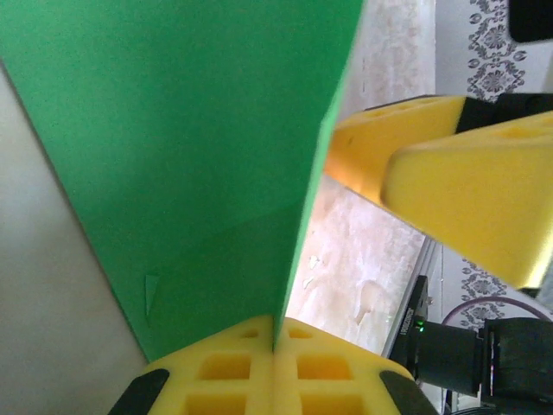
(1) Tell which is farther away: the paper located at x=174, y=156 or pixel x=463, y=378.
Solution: pixel x=463, y=378
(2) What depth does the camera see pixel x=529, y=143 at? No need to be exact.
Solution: 7 centimetres
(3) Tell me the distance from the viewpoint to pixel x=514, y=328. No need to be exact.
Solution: 31 centimetres
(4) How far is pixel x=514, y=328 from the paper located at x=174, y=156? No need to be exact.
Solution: 35 centimetres
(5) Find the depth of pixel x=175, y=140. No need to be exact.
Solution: 9 centimetres
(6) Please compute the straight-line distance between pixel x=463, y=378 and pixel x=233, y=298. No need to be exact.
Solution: 32 centimetres
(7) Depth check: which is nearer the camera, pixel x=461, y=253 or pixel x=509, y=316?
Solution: pixel x=461, y=253
